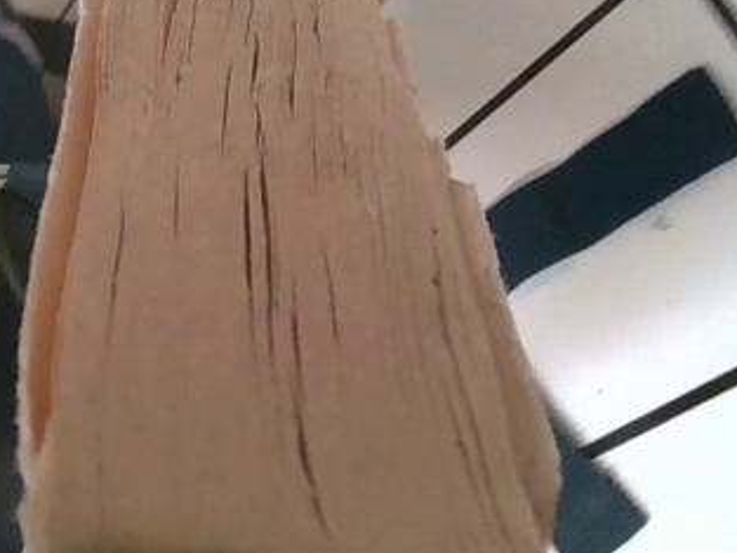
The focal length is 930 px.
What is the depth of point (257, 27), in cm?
7.5
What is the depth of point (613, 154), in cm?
24.1
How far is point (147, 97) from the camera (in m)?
0.069
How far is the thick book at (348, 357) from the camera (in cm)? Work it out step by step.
Actual span ≈ 3.2 cm
Endpoints: (24, 357), (526, 357)
Span in the image = 526 − 24 = 502 px
Depth = focal length × actual span ÷ span in the image = 930 × 3.2 ÷ 502 = 5.9 cm
